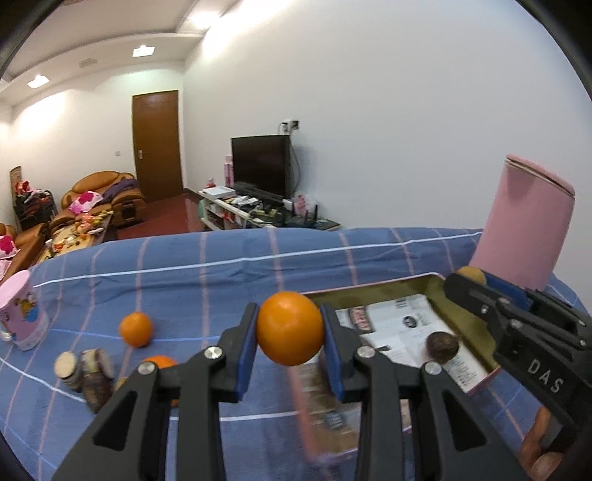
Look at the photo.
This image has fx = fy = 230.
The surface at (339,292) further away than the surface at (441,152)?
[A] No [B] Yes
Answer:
[A]
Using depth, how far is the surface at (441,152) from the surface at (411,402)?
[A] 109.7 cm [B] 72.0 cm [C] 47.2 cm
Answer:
[A]
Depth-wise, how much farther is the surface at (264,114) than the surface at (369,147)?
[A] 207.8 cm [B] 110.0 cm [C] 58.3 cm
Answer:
[C]
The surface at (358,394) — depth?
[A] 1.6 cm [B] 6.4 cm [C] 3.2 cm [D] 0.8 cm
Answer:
[B]
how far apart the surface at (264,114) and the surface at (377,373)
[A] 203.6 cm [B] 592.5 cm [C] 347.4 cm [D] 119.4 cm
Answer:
[A]
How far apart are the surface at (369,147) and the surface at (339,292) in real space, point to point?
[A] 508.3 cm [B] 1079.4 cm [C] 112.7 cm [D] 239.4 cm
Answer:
[C]
